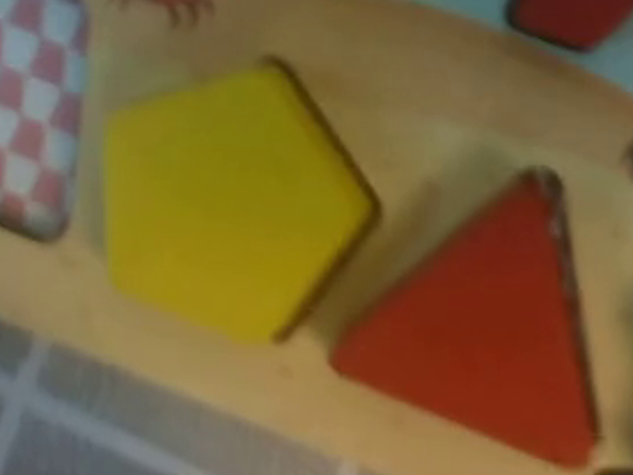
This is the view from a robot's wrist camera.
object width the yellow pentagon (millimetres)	36
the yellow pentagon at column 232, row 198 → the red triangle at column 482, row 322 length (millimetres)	37
